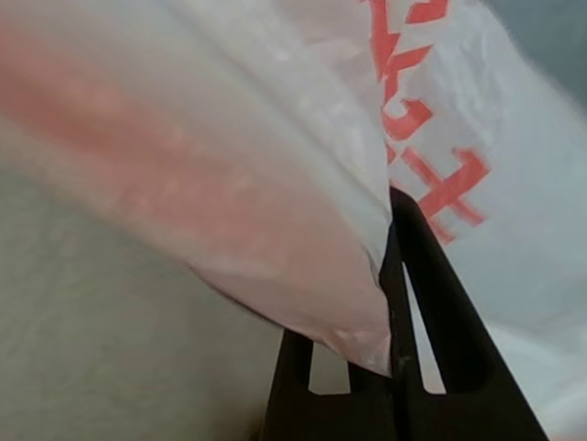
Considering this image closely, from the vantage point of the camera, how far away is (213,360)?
1.743ft

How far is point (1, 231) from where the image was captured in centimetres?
44.2

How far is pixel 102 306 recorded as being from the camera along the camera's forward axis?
48.2 cm

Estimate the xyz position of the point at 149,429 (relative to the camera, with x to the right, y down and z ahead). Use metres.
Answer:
(-0.118, 0.172, 0.519)

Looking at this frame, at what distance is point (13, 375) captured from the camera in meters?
0.47

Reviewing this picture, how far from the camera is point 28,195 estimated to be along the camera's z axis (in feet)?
1.46

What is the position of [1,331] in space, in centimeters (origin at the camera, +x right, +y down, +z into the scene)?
(-21.0, 8.0, 45.5)

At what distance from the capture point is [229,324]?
53.0 cm

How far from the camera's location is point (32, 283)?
0.46m

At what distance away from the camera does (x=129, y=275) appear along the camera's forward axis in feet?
1.60

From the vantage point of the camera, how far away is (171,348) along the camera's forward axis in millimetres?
513
